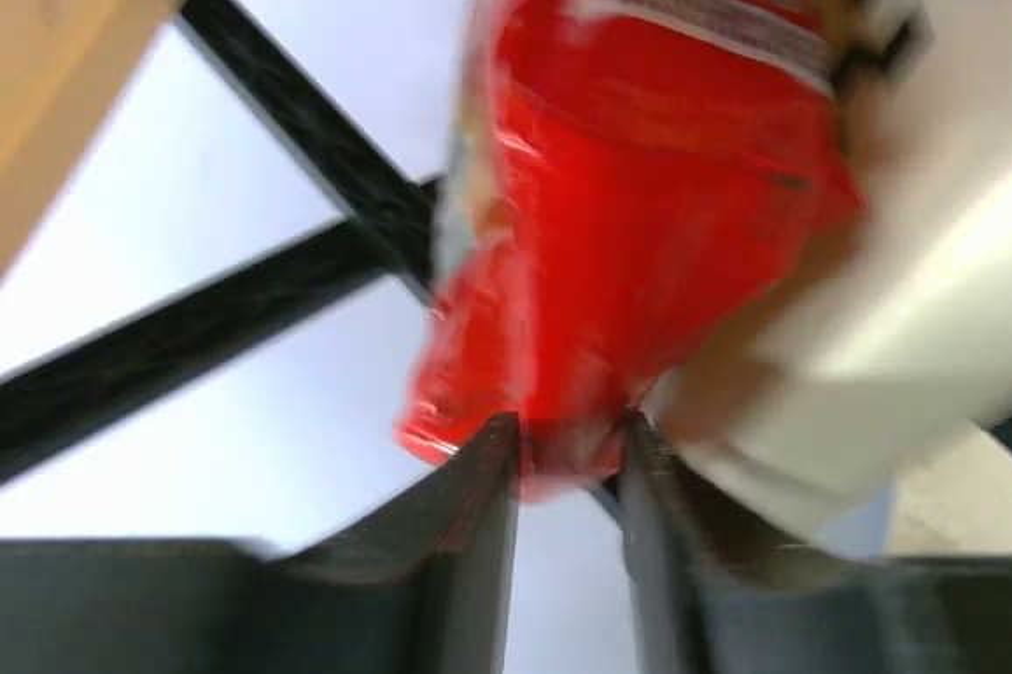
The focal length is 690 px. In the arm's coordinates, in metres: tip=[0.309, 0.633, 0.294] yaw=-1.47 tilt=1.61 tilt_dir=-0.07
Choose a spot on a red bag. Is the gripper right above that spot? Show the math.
Red bag: at (631, 177)
Going straight down, the gripper lands at: (703, 452)
Error right in the picture: about 0.065 m (as if seen from straight overhead; perspective puts the point's pixel left of the landing spot)
Error up in the picture: about -0.012 m (as if seen from straight overhead; perspective puts the point's pixel above the landing spot)
Picture right, in the arm's axes = (cos(yaw), sin(yaw)) = (cos(-1.47), sin(-1.47)) = (0.101, -0.995)
Picture up, in the arm's axes = (-sin(yaw), cos(yaw)) = (0.995, 0.101)
Move = error right * picture right + error up * picture up = 0.065 * (0.101, -0.995) + (-0.012) * (0.995, 0.101) = (-0.005, -0.066) m
New position = tip + move = (0.309, 0.633) + (-0.005, -0.066) = (0.304, 0.567) m
Distance to move = sqrt((-0.005)^2 + (-0.066)^2) = 0.066 m
Lined up (within 0.02 m)? 0.066 >= 0.02, so no
